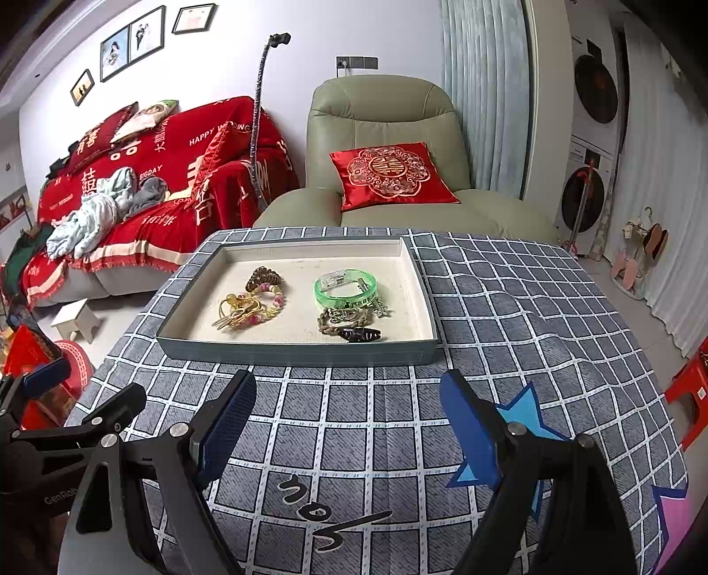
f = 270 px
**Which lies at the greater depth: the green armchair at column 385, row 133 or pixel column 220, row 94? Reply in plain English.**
It's pixel column 220, row 94.

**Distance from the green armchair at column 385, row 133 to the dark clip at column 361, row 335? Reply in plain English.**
My estimate is 1.143 m.

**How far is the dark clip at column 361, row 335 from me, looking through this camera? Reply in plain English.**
It's about 0.265 m away.

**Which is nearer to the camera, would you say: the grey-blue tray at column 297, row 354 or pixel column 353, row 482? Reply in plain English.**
That would be pixel column 353, row 482.

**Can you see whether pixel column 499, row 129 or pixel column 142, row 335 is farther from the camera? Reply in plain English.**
Looks like pixel column 499, row 129.

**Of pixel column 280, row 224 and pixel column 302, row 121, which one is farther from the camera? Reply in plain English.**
Pixel column 302, row 121, I'd say.

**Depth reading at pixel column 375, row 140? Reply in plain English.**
Somewhere near 1.063 m.

